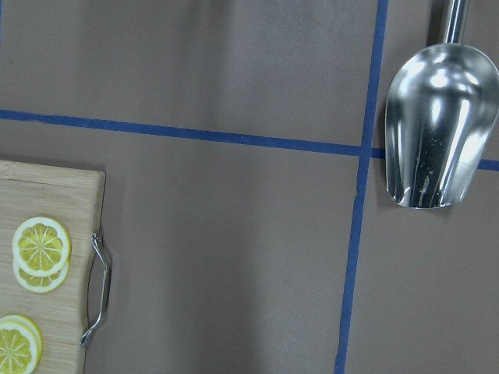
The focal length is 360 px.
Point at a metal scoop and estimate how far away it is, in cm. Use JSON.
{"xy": [437, 124], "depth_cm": 31.8}
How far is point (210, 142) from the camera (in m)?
0.368
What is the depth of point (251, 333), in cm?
36.4
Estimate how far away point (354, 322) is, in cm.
35.7
